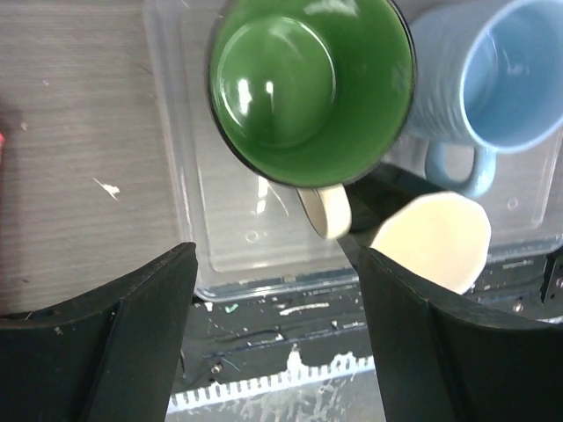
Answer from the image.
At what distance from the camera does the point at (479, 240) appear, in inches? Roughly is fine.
8 inches
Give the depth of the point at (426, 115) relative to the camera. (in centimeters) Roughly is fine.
24 centimeters
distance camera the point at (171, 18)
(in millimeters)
232 millimeters
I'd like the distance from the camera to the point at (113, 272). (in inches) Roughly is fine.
11 inches
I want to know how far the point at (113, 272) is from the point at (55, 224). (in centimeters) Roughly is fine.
6 centimeters
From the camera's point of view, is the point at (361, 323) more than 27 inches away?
nope
